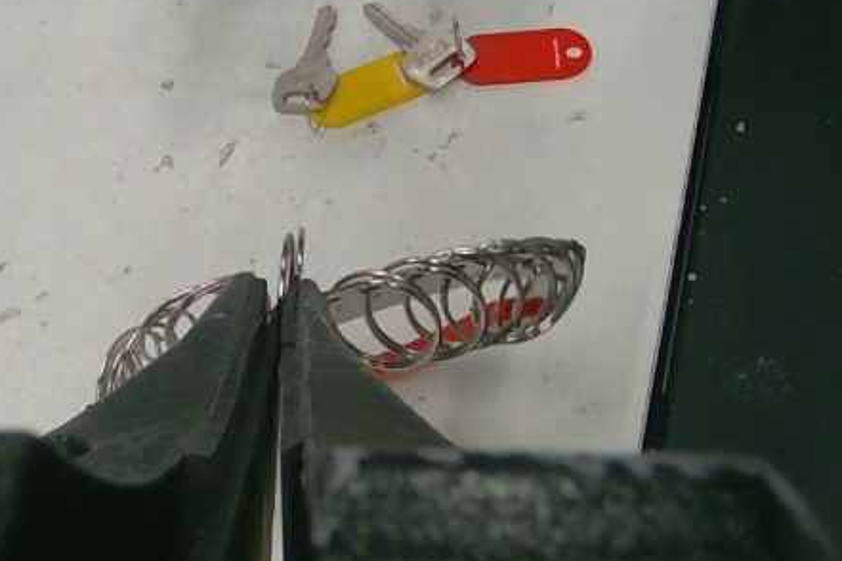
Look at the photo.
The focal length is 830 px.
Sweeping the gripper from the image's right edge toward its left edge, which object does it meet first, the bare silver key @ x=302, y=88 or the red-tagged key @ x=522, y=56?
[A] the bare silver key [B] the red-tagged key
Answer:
B
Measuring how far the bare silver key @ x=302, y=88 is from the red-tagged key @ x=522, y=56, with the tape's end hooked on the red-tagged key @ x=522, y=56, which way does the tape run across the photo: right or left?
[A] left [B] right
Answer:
A
